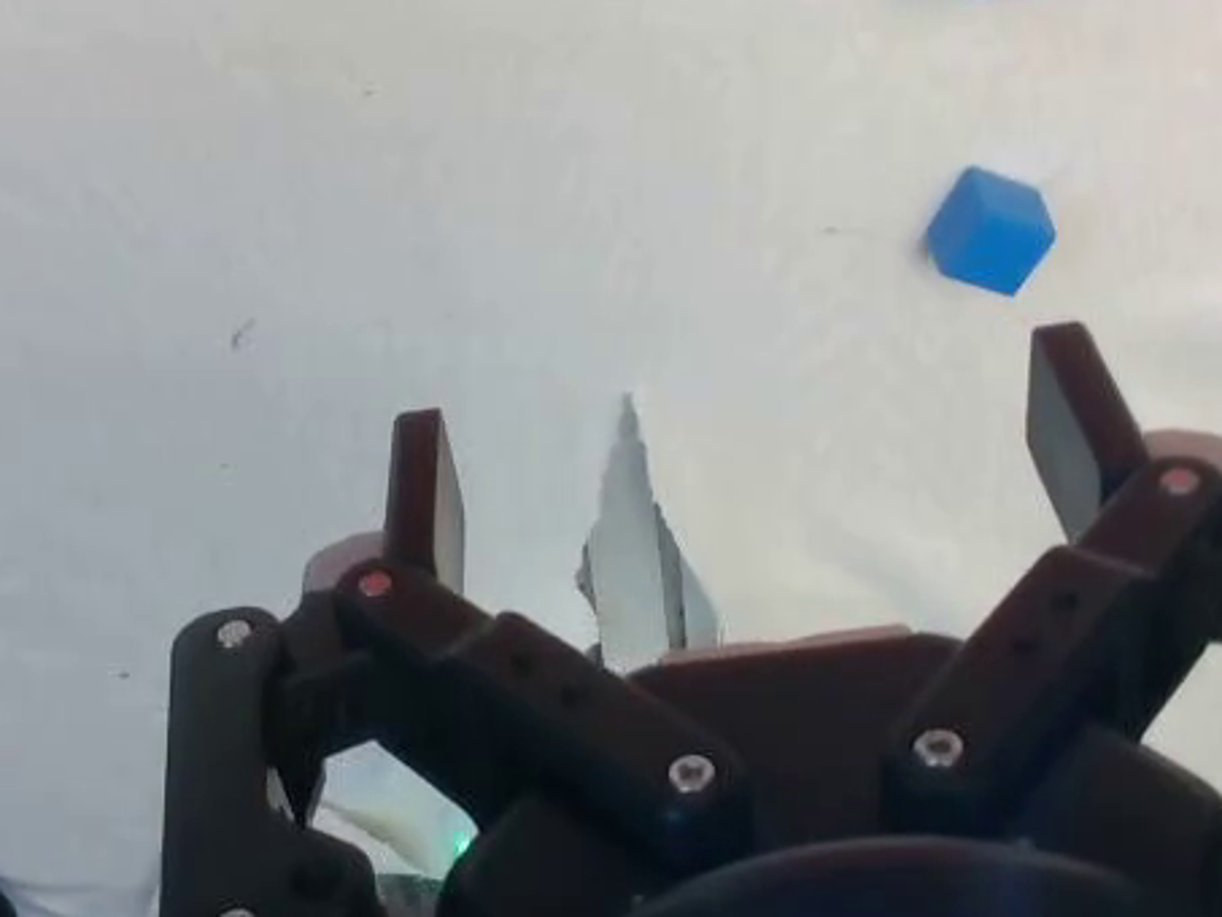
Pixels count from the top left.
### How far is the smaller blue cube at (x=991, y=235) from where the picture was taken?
Maybe 56.5 cm.

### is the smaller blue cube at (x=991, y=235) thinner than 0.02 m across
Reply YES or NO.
NO.

